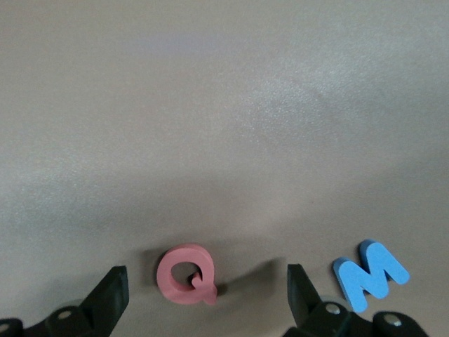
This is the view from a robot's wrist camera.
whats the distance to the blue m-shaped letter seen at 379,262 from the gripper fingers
Close to 0.100 meters.
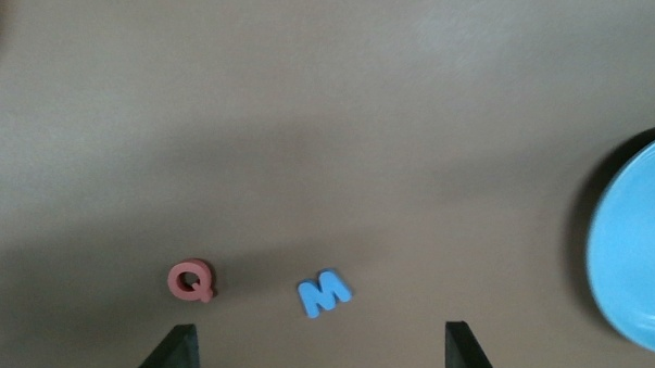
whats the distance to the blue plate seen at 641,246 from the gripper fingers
Close to 0.307 meters.
